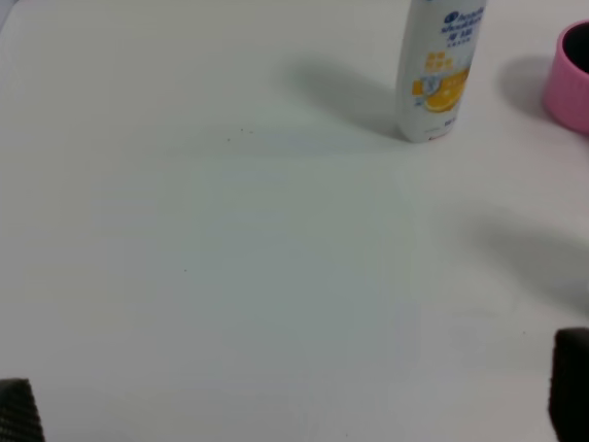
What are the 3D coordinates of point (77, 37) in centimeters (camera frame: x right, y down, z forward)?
(-20.6, -17.4, 60.0)

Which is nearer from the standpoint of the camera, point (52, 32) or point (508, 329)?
point (508, 329)

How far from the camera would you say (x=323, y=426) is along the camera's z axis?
1.184ft

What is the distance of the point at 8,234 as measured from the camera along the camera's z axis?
444 millimetres

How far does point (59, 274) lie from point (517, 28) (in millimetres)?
492

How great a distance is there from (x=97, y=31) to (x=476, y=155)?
37.4cm

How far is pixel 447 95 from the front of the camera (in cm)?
47.0

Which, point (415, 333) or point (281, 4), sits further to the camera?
point (281, 4)

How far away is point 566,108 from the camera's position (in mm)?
509

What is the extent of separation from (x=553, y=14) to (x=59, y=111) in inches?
19.51

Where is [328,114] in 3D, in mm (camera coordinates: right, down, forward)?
(30, -92, 540)

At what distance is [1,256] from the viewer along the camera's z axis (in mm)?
432

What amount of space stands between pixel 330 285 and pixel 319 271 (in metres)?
0.01

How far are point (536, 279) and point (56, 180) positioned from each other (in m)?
0.36

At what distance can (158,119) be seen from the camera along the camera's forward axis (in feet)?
1.73

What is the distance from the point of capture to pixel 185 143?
510mm

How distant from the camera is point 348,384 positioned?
37.7 centimetres

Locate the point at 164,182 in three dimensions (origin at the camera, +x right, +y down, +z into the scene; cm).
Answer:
(-10.0, -2.9, 48.1)

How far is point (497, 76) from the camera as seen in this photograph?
578mm

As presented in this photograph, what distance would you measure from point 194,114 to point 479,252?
0.26m

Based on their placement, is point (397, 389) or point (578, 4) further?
point (578, 4)
